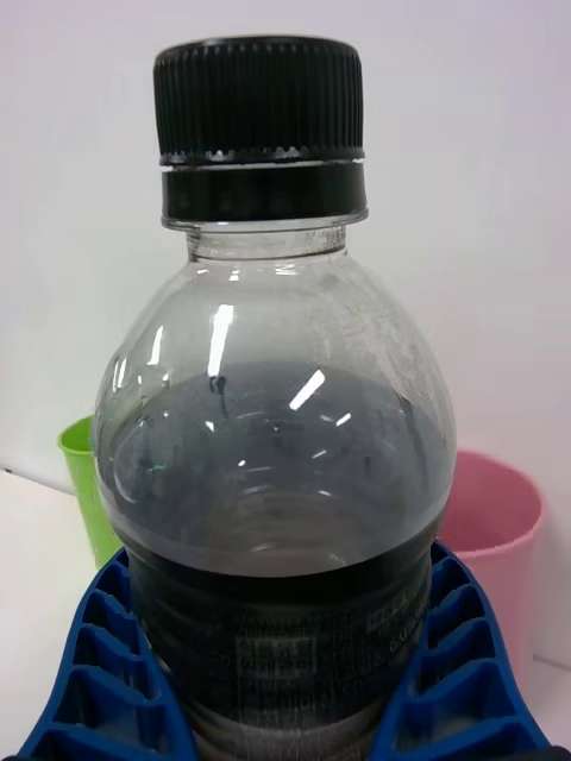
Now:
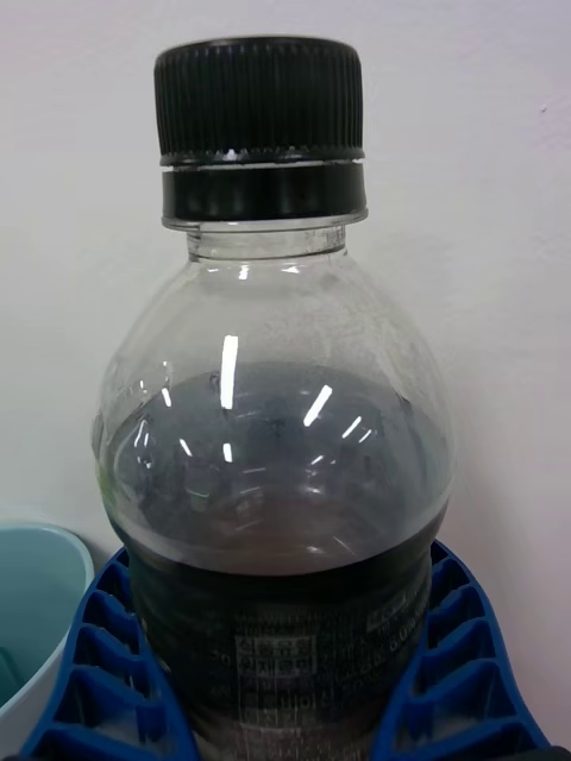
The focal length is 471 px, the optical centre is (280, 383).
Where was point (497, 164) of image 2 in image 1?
[541, 215]
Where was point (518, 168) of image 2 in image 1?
[550, 216]
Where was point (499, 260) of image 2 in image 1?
[541, 258]
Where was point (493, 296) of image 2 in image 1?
[538, 275]
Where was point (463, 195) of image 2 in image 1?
[524, 228]
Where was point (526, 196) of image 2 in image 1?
[555, 229]
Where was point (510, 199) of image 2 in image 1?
[547, 230]
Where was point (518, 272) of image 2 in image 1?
[551, 264]
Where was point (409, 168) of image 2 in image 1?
[499, 216]
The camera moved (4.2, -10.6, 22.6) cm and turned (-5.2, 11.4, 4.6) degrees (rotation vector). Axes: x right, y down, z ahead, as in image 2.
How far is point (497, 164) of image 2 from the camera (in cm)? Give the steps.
Same point in image 1: (541, 215)
Lens distortion: small
Without the rotation = (541, 215) rotated by (5.2, -11.4, -4.6) degrees = (422, 165)
Disparity in x = 422 - 497 = -75 px
Pixels from centre = 422 - 280 = 142 px
Depth = (focal length * move right - pixels from centre * move ahead) / disparity = (471 * 4.2 - 142 * 22.6) / (-75) = (1978.2 - 3209.2) / (-75) = -1231 / (-75) = 16.4 cm
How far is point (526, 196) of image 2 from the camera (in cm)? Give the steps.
Same point in image 1: (555, 229)
Lens distortion: small
Without the rotation = (555, 229) rotated by (5.2, -11.4, -4.6) degrees = (434, 179)
Disparity in x = 434 - 526 = -92 px
Pixels from centre = 434 - 280 = 154 px
Depth = (focal length * move right - pixels from centre * move ahead) / disparity = (471 * 4.2 - 154 * 22.6) / (-92) = (1978.2 - 3480.4) / (-92) = -1502.2 / (-92) = 16.3 cm
